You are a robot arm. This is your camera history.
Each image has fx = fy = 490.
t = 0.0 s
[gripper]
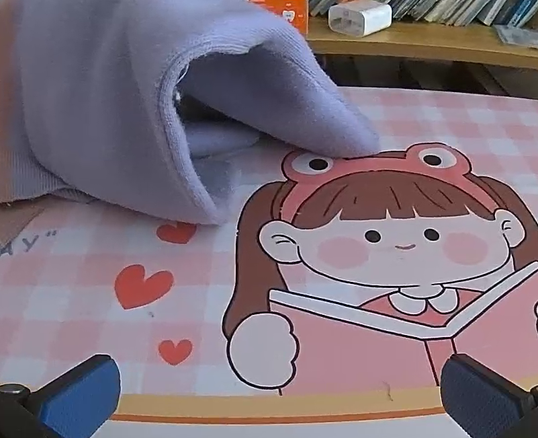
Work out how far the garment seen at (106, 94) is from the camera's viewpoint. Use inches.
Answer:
10.0 inches
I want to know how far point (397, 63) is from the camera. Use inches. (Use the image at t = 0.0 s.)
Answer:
27.9 inches
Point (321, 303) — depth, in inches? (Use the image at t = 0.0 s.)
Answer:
10.1 inches
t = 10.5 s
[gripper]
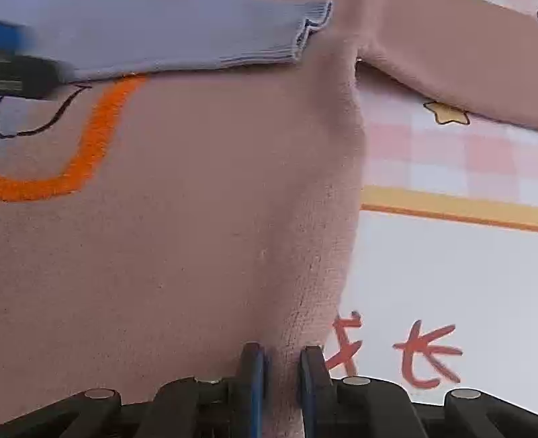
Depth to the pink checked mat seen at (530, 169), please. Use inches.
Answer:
8.7 inches
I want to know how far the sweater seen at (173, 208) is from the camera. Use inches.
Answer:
8.3 inches
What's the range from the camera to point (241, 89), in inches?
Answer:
10.2 inches
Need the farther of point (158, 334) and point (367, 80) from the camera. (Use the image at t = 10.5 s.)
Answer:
Point (367, 80)
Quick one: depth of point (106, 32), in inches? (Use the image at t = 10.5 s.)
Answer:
12.3 inches
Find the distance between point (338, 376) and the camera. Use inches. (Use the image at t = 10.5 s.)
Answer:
6.6 inches
